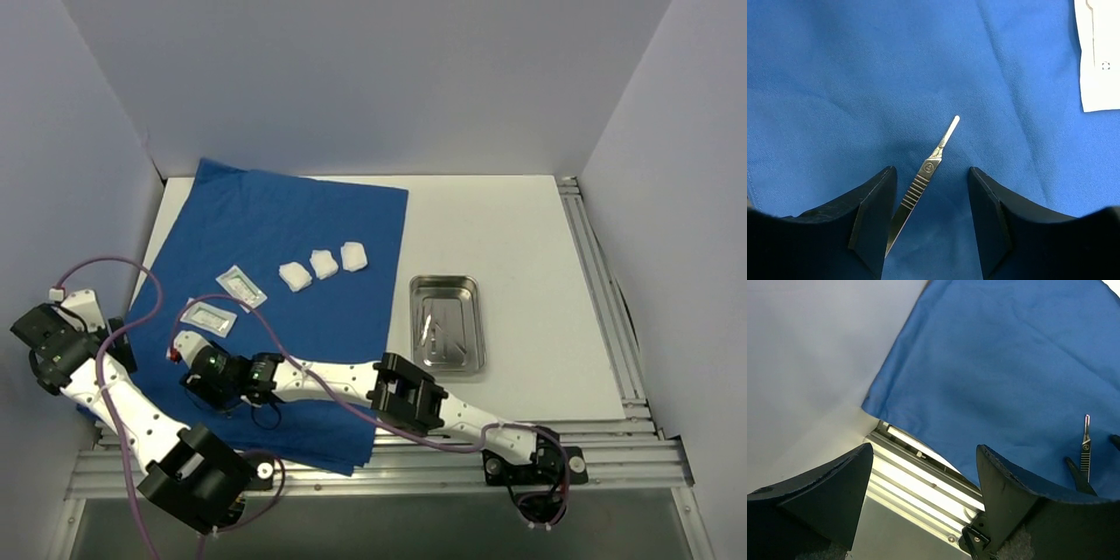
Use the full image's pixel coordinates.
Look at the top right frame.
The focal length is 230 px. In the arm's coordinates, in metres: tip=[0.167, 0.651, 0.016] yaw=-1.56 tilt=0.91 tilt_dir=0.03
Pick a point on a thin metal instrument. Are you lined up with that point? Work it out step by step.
Thin metal instrument: pixel (922, 178)
Spot straight below the gripper: (927, 167)
Gap right in the picture ≈ -0.004 m
Gap up in the picture ≈ -0.006 m
Picture right, in the arm's axes = (cos(yaw), sin(yaw)) = (cos(-1.56), sin(-1.56)) = (0.011, -1.000)
Picture up, in the arm's axes = (-sin(yaw), cos(yaw)) = (1.000, 0.011)
Move = gap right × picture right + gap up × picture up = -0.004 × (0.011, -1.000) + (-0.006) × (1.000, 0.011) = (-0.006, 0.004) m
Target = tip + move = (0.167, 0.651) + (-0.006, 0.004) = (0.161, 0.655) m
Distance to move = √((-0.006)² + 0.004²) = 0.007 m
Lined up (within 0.02 m)? 0.007 < 0.02, so yes
